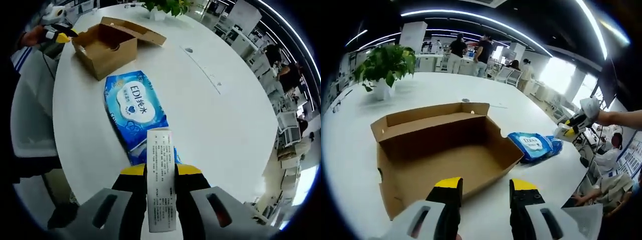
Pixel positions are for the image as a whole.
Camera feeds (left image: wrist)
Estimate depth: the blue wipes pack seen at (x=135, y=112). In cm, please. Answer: 21.9 cm.
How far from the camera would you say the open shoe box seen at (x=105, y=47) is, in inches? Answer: 12.8 in.
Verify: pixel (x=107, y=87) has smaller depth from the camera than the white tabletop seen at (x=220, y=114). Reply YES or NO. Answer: YES.
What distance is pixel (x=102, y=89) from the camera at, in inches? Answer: 10.4 in.
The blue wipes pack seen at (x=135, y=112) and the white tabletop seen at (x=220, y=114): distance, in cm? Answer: 26.9 cm.
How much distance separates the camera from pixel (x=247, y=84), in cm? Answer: 43.1 cm.
